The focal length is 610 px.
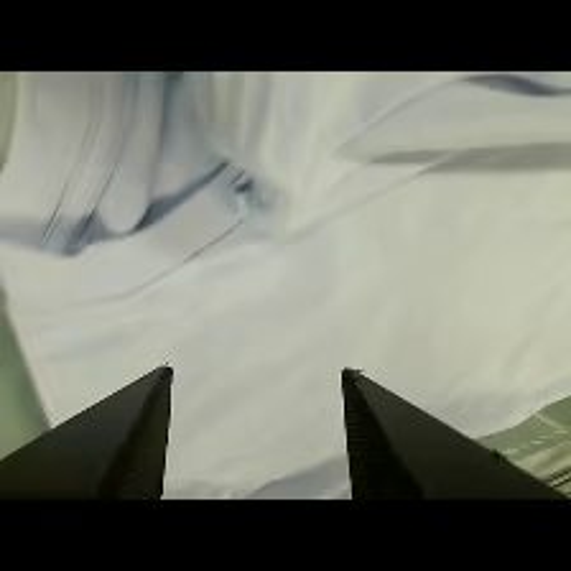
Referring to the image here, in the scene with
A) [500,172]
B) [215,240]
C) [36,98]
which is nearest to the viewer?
[36,98]

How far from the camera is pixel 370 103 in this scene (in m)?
0.243

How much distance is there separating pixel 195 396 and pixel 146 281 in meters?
0.070

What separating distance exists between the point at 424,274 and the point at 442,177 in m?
0.054

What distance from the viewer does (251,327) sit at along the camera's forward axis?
27.5 cm

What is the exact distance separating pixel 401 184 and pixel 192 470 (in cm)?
17.1

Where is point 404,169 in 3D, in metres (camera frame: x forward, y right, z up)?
(0.271, 0.061, 0.056)

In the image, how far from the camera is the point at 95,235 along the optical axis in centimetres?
21.4

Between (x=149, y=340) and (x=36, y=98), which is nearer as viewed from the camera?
(x=36, y=98)

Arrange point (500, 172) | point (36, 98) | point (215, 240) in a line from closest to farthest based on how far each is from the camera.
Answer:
point (36, 98)
point (215, 240)
point (500, 172)

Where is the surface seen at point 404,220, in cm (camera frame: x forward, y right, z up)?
(28.9, 6.5, 3.5)

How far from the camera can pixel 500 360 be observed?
1.335ft

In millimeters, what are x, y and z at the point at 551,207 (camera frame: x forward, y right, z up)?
(344, 161, 49)

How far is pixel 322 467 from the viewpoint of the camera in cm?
36.4

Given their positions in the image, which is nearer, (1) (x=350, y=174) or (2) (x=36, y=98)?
(2) (x=36, y=98)

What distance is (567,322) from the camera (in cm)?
42.6

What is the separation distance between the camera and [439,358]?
0.367 meters

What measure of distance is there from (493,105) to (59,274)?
20.2cm

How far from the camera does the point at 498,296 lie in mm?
365

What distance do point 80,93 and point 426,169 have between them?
15.9cm

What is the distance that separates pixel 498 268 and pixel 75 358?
0.239 meters

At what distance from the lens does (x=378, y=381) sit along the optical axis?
0.347 m

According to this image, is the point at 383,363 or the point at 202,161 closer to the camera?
the point at 202,161
